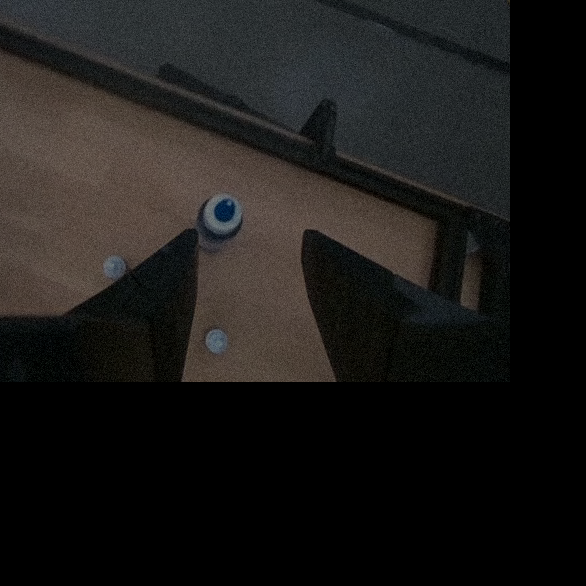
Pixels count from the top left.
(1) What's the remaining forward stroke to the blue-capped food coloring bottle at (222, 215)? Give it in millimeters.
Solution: 126 mm.
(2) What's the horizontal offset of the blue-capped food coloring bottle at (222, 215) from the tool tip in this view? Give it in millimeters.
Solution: 12 mm to the left.
